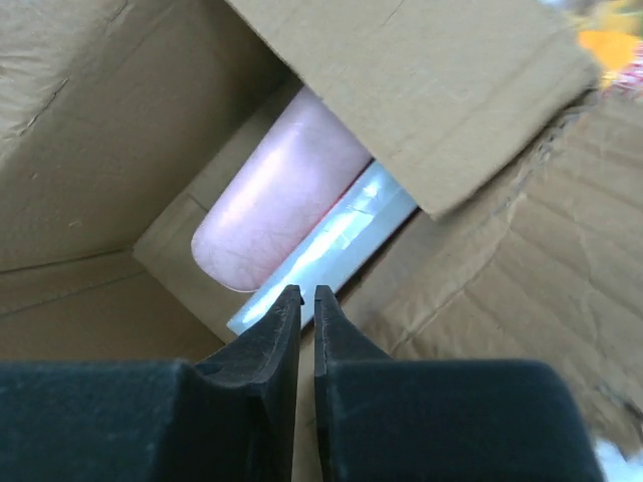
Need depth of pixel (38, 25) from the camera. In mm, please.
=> 143
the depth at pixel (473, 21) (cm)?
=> 12.1
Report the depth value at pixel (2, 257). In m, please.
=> 0.183
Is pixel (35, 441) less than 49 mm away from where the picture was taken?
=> Yes
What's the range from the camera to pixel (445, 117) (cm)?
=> 12.9
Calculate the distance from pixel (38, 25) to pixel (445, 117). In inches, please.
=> 5.9
